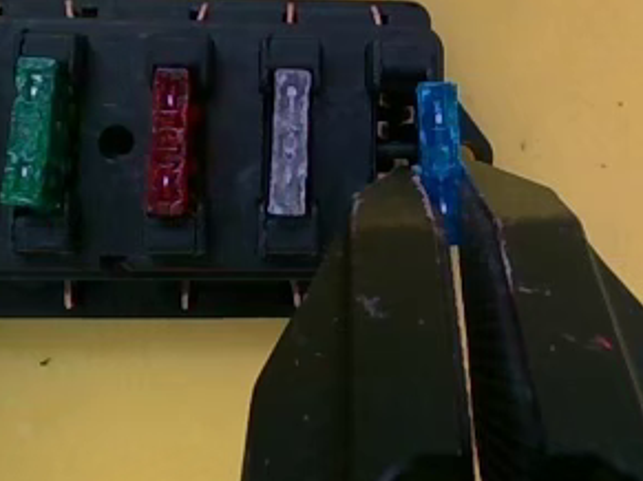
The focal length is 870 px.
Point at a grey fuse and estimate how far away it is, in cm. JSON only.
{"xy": [292, 82], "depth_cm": 12.4}
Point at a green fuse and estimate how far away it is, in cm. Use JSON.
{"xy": [38, 144], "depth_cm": 11.5}
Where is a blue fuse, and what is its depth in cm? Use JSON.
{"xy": [440, 133], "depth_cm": 11.2}
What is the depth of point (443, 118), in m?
0.11
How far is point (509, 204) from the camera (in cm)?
8.6
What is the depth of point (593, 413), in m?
0.06
